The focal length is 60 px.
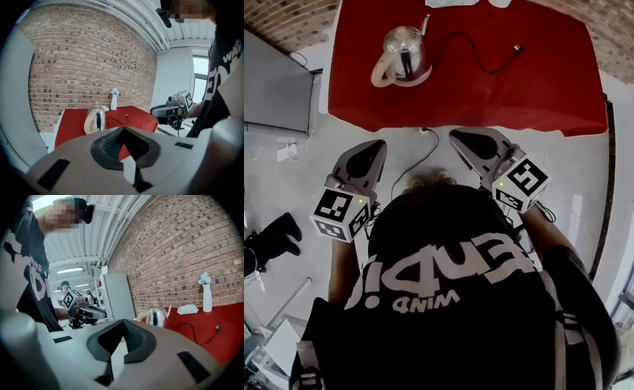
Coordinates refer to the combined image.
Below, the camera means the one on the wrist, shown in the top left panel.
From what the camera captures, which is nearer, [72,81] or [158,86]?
[72,81]

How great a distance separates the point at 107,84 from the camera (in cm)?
74.4

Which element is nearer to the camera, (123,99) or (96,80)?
(96,80)

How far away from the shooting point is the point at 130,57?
0.841 m

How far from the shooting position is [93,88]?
650 mm

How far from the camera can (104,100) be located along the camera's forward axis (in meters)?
0.772

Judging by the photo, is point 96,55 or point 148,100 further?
point 148,100

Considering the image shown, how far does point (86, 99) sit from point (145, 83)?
1.170m

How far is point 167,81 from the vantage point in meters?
1.408

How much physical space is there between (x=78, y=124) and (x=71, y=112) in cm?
27.2

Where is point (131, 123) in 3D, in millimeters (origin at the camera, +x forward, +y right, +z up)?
(564, 96, -268)

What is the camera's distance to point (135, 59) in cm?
91.3

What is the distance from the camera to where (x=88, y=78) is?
0.591 meters

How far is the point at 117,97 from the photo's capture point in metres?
0.874

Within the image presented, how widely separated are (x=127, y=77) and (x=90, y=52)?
2.069ft

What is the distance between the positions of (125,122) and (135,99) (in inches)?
24.97

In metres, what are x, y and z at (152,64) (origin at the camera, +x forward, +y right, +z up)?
(1.285, 0.807, 0.895)
